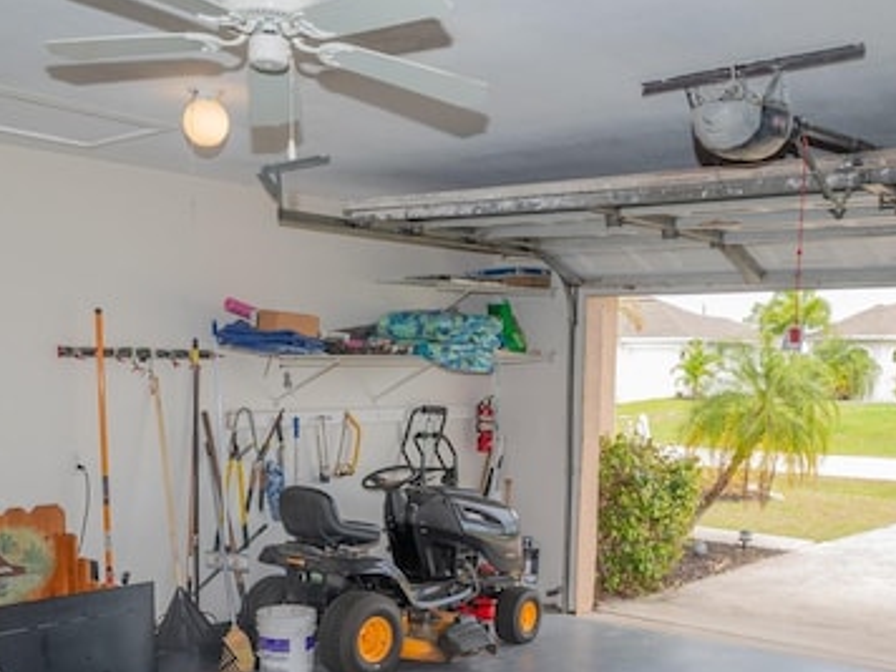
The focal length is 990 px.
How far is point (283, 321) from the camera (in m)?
5.36
